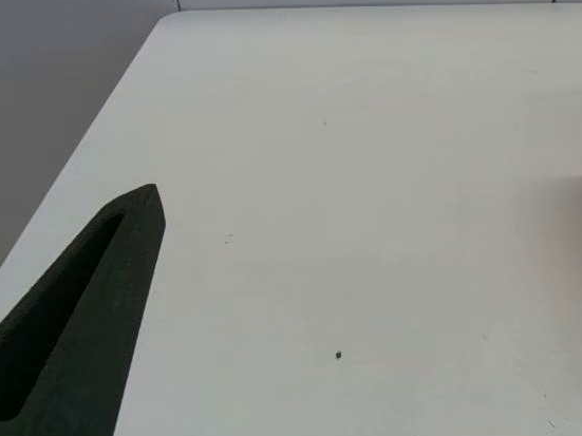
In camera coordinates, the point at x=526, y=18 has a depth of 66 centimeters.
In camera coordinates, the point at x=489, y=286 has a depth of 39 centimeters.
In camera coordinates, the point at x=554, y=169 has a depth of 47 centimeters.
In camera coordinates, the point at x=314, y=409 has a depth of 34 centimeters.
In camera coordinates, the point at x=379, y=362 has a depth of 36 centimeters.
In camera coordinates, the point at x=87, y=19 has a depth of 75 centimeters.
